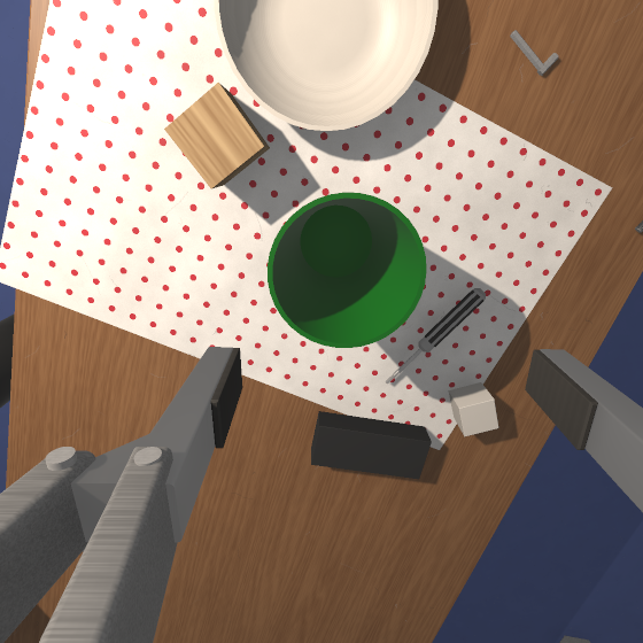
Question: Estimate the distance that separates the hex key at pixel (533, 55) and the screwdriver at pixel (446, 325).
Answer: From the hex key at pixel (533, 55) to the screwdriver at pixel (446, 325) it is 0.204 m.

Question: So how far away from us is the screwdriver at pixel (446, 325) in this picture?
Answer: The distance between the camera and the screwdriver at pixel (446, 325) comes out to 0.360 m.

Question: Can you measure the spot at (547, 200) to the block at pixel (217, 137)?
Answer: As the crow flies, the spot at (547, 200) to the block at pixel (217, 137) is 0.255 m.

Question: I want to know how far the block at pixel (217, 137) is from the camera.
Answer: The block at pixel (217, 137) appears at a camera distance of 0.274 m.

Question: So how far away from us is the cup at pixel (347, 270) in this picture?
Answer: The range from the camera to the cup at pixel (347, 270) is 0.350 m.

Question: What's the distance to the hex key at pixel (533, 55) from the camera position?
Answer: The depth of the hex key at pixel (533, 55) is 0.299 m.

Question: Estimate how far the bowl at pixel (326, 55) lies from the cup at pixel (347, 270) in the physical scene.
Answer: The cup at pixel (347, 270) and the bowl at pixel (326, 55) are 0.153 m apart.

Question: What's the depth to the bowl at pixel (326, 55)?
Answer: In this image, the depth of the bowl at pixel (326, 55) is roughly 0.296 m.

